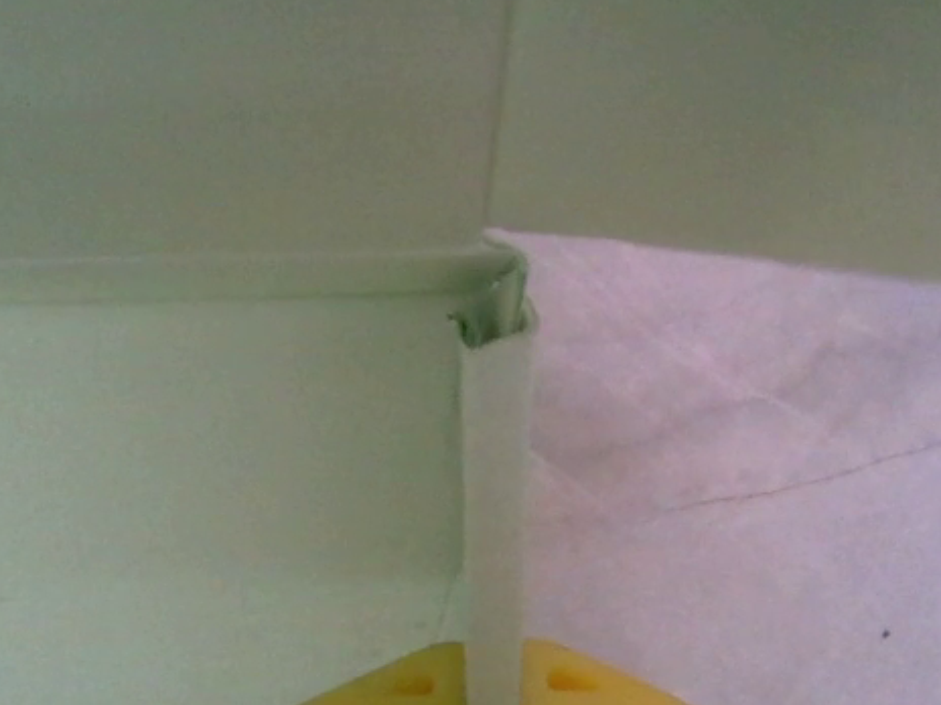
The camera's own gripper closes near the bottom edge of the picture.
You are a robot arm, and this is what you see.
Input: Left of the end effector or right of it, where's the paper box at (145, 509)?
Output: left
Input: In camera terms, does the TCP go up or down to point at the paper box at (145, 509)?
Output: up
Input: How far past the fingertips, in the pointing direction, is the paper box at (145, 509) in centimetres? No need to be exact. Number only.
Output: 2
